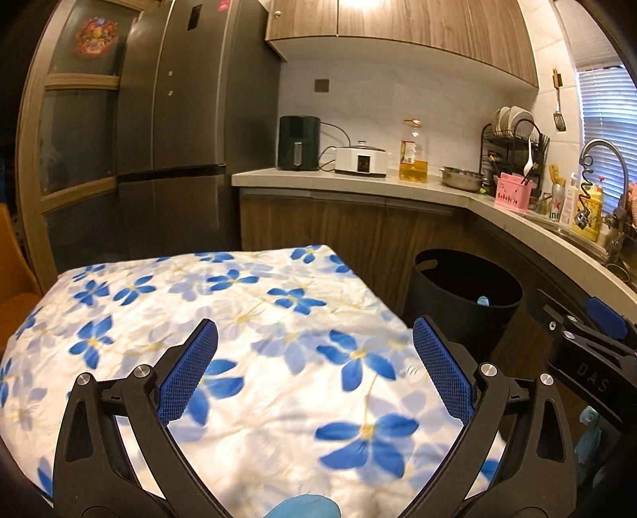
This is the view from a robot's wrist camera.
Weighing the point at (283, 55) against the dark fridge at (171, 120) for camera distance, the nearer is the dark fridge at (171, 120).
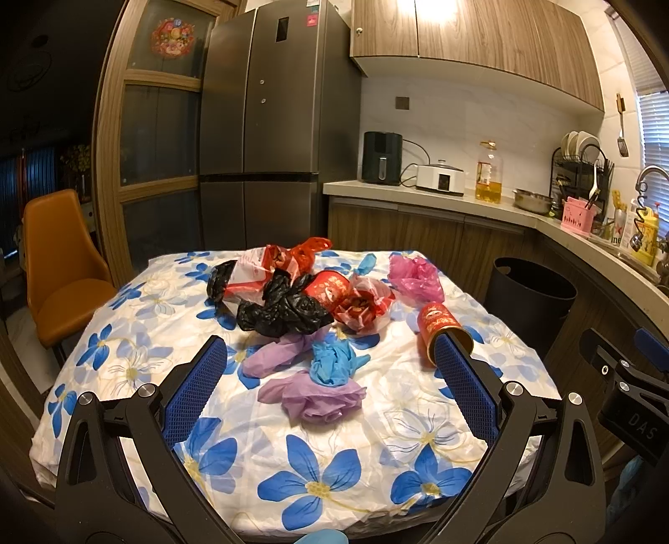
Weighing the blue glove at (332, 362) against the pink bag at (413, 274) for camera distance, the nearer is the blue glove.
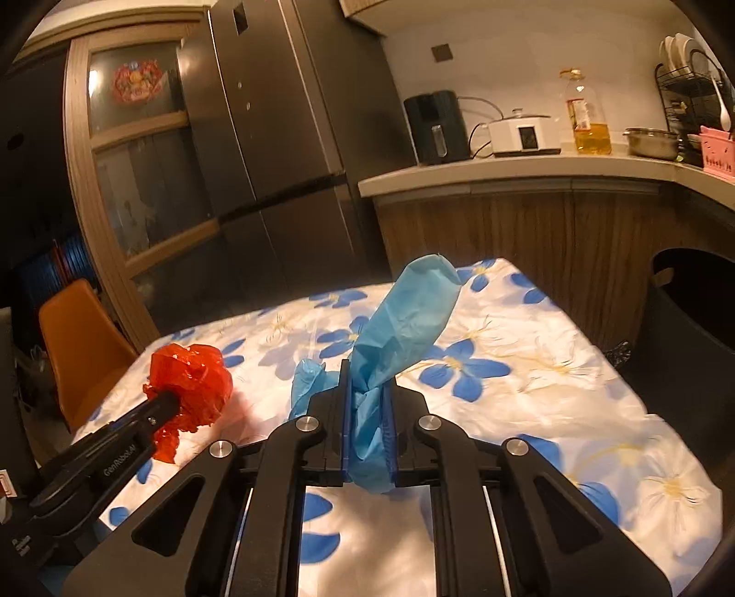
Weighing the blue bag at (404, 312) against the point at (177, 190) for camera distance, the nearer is the blue bag at (404, 312).
